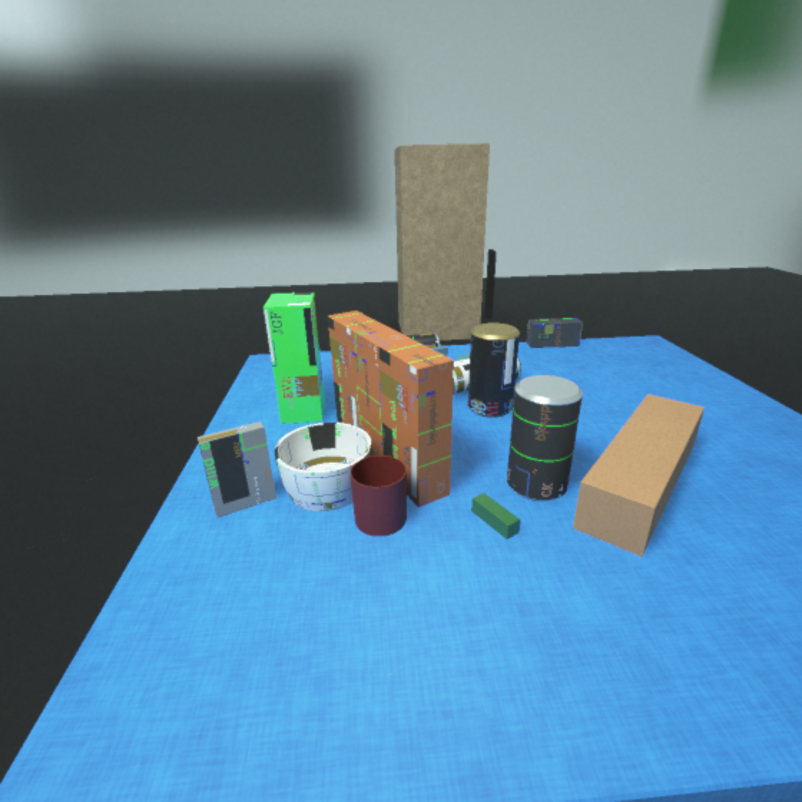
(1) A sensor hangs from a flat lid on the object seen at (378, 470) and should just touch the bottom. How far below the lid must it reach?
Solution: ~6 cm.
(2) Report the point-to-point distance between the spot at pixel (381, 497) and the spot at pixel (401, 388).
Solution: ~11 cm.
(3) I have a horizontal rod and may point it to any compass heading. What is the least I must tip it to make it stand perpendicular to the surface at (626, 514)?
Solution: ~0 degrees.
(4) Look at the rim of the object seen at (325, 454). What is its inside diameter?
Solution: ~10 cm.
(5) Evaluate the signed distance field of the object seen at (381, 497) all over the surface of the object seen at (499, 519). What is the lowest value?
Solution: ~7 cm.
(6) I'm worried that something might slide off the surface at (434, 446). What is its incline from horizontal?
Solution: ~90 degrees.
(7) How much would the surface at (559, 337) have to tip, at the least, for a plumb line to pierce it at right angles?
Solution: ~90 degrees.
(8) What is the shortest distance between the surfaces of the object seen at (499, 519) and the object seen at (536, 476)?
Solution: ~4 cm.
